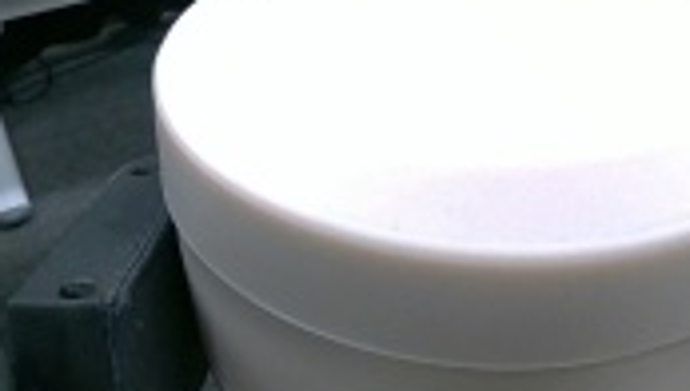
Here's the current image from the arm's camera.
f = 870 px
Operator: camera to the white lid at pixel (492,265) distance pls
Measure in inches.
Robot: 2.3 in
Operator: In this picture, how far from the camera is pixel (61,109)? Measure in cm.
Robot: 178.7 cm
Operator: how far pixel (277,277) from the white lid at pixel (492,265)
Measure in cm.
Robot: 1.6 cm
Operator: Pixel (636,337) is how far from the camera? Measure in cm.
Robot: 6.1 cm
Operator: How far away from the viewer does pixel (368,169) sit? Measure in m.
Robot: 0.064 m
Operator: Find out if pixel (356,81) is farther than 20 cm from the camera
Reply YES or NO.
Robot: NO
